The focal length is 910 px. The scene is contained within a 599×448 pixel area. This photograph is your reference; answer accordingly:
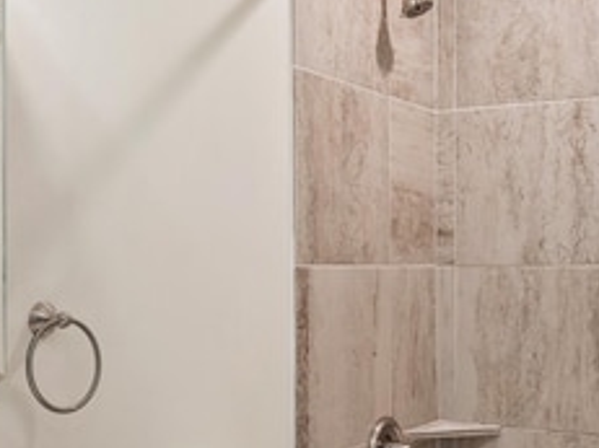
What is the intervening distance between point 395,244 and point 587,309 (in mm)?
556

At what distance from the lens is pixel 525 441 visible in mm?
2561

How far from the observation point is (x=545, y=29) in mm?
2559

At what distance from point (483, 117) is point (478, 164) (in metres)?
0.14

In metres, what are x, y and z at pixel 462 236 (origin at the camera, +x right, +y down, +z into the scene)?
(0.48, 0.04, 2.67)

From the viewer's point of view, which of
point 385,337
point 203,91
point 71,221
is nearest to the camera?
point 71,221

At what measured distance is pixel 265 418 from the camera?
6.66 feet

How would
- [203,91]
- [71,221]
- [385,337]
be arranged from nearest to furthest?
[71,221] → [203,91] → [385,337]

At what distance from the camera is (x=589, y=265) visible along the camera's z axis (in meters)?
2.47

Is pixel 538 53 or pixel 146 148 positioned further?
pixel 538 53

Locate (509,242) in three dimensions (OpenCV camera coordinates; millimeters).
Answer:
(603, 53, 2590)

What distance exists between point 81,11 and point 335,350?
1039 millimetres

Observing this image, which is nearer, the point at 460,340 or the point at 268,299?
the point at 268,299

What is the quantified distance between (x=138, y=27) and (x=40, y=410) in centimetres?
72

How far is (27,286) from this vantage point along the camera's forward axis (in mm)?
1490

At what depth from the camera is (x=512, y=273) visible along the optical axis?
8.48ft

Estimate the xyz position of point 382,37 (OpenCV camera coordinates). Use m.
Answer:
(0.23, -0.50, 2.48)

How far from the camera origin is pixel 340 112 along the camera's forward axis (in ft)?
7.55

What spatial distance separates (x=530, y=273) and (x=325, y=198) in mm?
705

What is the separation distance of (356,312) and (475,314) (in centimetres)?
49

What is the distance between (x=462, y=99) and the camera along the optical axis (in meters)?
2.69

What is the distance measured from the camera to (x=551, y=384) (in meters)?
2.52

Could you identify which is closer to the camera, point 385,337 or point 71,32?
point 71,32
